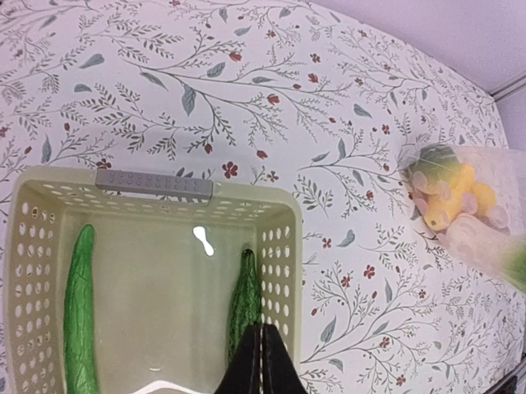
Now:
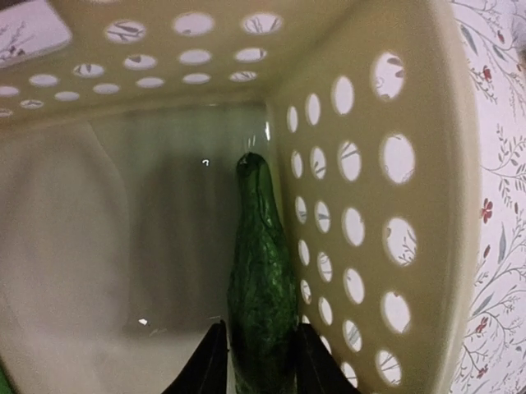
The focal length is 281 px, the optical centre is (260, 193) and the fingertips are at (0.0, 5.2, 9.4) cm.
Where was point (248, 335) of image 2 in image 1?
[238, 316]
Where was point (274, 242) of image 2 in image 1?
[252, 282]
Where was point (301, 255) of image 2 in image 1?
[262, 287]
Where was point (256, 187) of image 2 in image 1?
[248, 262]
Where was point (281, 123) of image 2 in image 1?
[260, 237]
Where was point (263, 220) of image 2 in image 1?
[249, 274]
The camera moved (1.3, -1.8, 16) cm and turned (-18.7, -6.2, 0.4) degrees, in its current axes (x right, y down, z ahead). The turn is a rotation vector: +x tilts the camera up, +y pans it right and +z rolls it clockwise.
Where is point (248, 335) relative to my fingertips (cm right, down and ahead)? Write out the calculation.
Same point in image 1: (238, 316)
Lens distortion: large, but it has little effect on this depth
Corrected for the turn = (238, 316) rotated by (18.7, 6.2, -0.4) degrees = (270, 217)
Parallax in y = 217 - 335 = -118 px
Pixels from centre = 217 - 193 = 24 px
Depth = (focal length × move down - pixels from centre × move ahead) / parallax = (281 × (-1.8) - 24 × 16) / (-118) = (-505.8 - 384) / (-118) = -889.8 / (-118) = 7.5 cm
Right of the camera ≈ -0.3 cm
Down from the camera ≈ 4.2 cm
From the fingertips = (right, down, depth) - fingertips = (-0.3, 4.2, 7.5) - (0.0, 5.2, 9.4) = (-0.3, -1.0, -1.9) cm
Between the fingers? maybe
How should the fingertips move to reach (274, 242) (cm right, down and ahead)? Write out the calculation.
Same point in image 1: (252, 282)
Lens distortion: too large to triangulate
Estimated depth ≈ 8.6 cm
Right of the camera = (x - centre x) × depth / focal length = (274 - 260) × 8.6 / 281 = 0.4 cm
Down from the camera = (y - centre y) × depth / focal length = (242 - 193) × 8.6 / 281 = 1.5 cm
From the fingertips = (right, down, depth) - fingertips = (0.4, 1.5, 8.6) - (0.0, 5.2, 9.4) = (0.4, -3.7, -0.8) cm
Between the fingers? no
